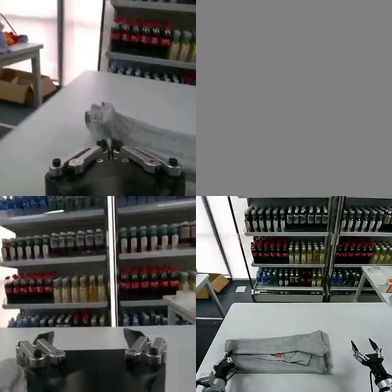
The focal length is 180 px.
1. Let me know how far beyond the surface at (88, 263) the surface at (3, 270) sits along the viewing direction.
Looks like 0.34 metres.
2. What's the z-distance of the surface at (123, 222) from the camera?
Looks like 1.49 metres.
3. Estimate the camera's range to the surface at (122, 239).
Maybe 1.33 metres.
4. What distance separates the surface at (122, 239) from the surface at (14, 206)?
Approximately 0.93 metres.
